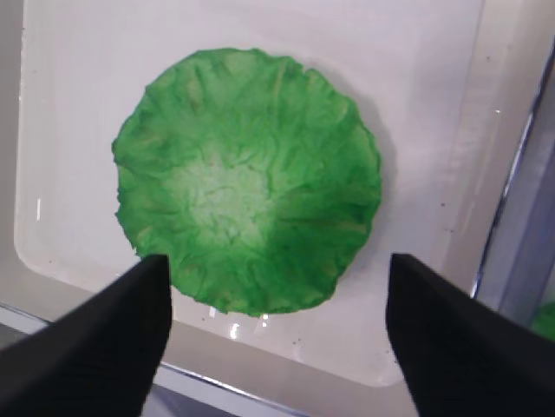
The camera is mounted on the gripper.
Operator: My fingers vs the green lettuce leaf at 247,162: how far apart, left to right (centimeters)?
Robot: That's 1.3cm to the left.
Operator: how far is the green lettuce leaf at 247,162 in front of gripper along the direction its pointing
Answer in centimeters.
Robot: Around 7.3cm forward.
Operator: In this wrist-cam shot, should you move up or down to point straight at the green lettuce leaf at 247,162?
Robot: Looks like up.
